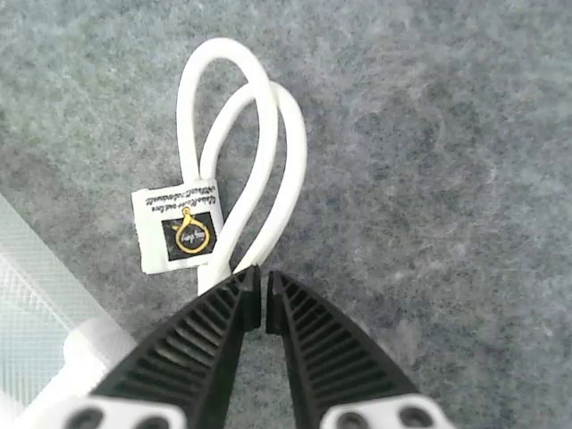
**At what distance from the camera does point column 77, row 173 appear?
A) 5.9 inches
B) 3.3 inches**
A

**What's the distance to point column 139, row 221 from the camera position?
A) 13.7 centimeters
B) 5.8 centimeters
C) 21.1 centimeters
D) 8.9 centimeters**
A

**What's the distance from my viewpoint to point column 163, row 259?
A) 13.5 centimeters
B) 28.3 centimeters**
A

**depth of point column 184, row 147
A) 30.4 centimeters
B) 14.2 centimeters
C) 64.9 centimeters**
B

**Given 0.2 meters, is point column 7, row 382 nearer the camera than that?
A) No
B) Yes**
B

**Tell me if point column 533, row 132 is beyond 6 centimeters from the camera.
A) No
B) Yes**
B

